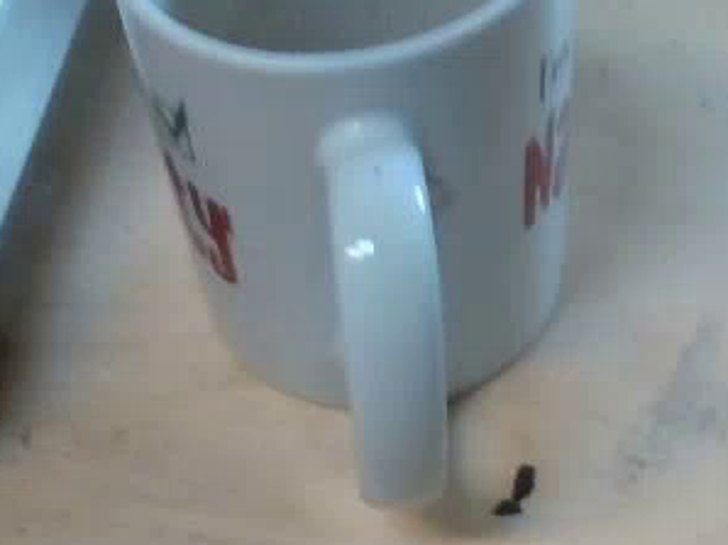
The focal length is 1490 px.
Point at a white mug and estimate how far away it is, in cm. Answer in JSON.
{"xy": [370, 270], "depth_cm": 23.5}
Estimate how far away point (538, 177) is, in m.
0.282
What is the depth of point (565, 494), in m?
0.301
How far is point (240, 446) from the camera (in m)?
0.315
